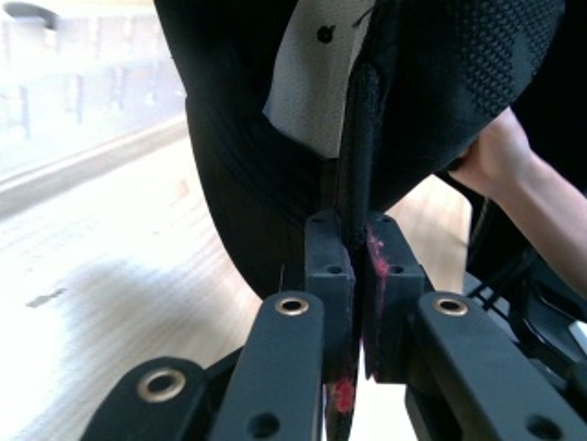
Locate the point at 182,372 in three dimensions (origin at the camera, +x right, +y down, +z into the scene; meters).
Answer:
(-0.016, 0.022, 0.059)

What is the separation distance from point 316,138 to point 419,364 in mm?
80

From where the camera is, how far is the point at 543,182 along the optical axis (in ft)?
1.04

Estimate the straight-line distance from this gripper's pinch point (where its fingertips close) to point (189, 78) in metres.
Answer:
0.08

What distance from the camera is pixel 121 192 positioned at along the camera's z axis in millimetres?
297

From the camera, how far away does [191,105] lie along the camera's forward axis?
0.15m

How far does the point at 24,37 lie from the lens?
0.29m

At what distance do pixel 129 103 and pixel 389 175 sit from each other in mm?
275

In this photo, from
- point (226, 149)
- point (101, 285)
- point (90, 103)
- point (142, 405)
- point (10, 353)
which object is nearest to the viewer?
point (142, 405)

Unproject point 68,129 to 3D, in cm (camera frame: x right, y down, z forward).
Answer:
(-15.6, -6.3, 28.2)

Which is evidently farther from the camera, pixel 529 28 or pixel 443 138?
pixel 443 138

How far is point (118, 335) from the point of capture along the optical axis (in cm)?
22.4

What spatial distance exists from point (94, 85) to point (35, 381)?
190 millimetres

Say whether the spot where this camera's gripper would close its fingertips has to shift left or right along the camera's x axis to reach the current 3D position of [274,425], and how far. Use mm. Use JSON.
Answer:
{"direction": "left", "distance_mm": 16}

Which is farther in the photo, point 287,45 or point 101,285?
point 101,285

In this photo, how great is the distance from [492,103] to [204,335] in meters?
0.21

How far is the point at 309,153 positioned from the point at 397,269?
0.07m

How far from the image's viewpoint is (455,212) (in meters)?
0.53

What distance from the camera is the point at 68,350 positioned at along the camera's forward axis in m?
0.21

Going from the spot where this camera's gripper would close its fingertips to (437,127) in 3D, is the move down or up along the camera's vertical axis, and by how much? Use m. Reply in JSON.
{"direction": "up", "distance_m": 0.032}

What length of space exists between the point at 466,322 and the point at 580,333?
1.01 meters

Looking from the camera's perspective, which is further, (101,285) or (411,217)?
(411,217)

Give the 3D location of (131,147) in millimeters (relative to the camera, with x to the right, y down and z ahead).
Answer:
(-134, -60, 336)

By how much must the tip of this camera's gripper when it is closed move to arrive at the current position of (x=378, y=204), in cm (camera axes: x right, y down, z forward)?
(1.4, -1.3, 1.5)

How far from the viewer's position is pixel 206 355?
23.7cm

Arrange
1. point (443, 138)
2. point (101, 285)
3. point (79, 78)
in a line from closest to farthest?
point (443, 138)
point (101, 285)
point (79, 78)

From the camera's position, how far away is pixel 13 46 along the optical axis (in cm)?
28.4
